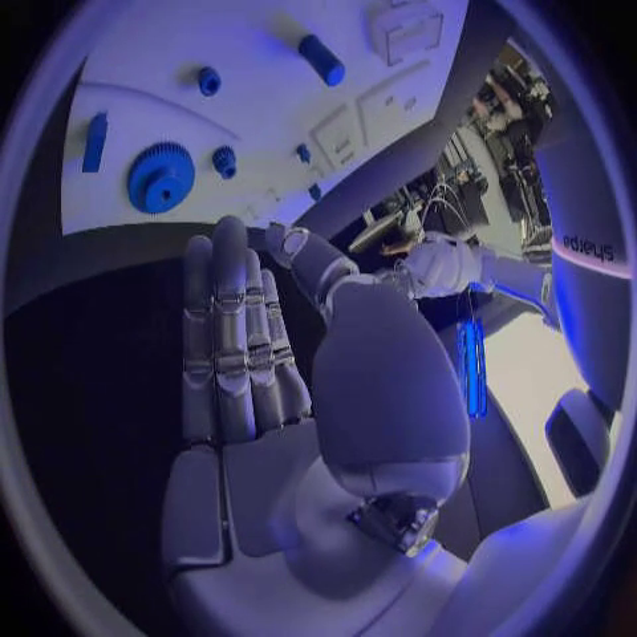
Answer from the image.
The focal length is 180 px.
<question>If you measured straight from the surface at <414, 147> to the surface at <358, 169> with a ruler, what would you get, in centimetres?</question>
<answer>17.3</answer>
<question>Which is nearer to us in this shot, the surface at <347, 190> or the surface at <272, 211>?</question>
<answer>surface at <272, 211></answer>
<question>is the camera less than 40 centimeters away from the surface at <182, 209></question>
<answer>yes</answer>
<question>What's the depth to the surface at <358, 169>, in centimetres?</question>
<answer>31.3</answer>
<question>Compare the surface at <414, 147> with the surface at <207, 175>: which one is closer to the camera?</question>
<answer>surface at <207, 175></answer>
